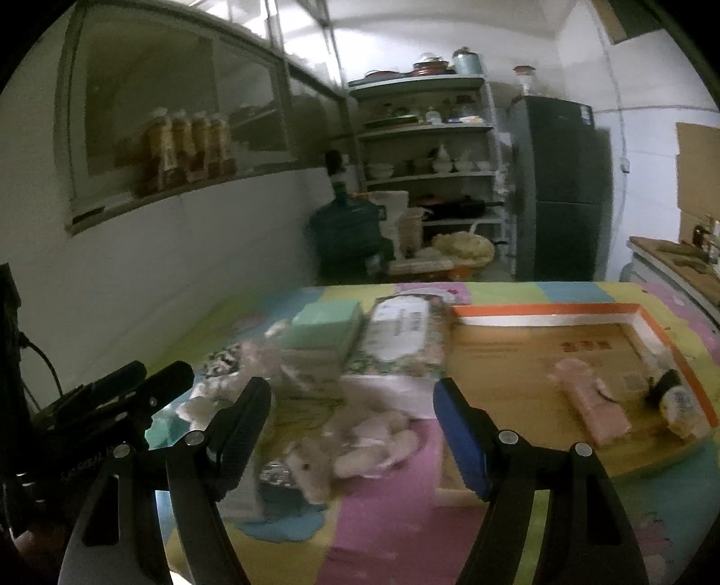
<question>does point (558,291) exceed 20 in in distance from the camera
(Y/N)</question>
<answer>N</answer>
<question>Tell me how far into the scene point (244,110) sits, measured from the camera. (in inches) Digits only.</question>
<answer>29</answer>
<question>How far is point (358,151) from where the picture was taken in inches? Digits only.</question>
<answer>68</answer>
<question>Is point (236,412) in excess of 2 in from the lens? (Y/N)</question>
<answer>Y</answer>
